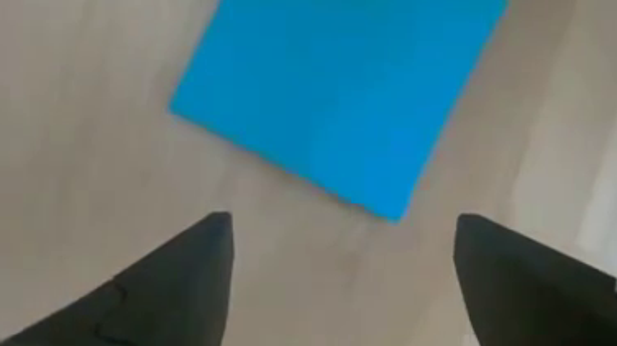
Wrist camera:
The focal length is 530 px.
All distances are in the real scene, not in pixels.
**Question:** Any idea how far the point at x=473, y=230 is from the point at x=71, y=284?
**Answer:** 3.9 inches.

**Question:** What depth would a depth sensor at the camera report for the point at x=164, y=330?
**Answer:** 2.9 inches.

**Question:** Under 3 inches from the camera, the point at x=287, y=161?
**Answer:** No.

**Question:** Measured from the camera, is the point at x=473, y=230 farther than the point at x=411, y=235?
**Answer:** No.

**Question:** Between the point at x=137, y=335 and the point at x=164, y=330, how far is it?
**Answer:** 0.3 inches.

**Question:** Estimate the distance between the camera and the point at x=71, y=284.
**Answer:** 5.3 inches.

**Question:** Report the point-to-point distance between the point at x=287, y=161 and the point at x=411, y=235.
**Answer:** 1.9 inches.

**Question:** The point at x=137, y=335 — depth?
**Answer:** 2.6 inches.

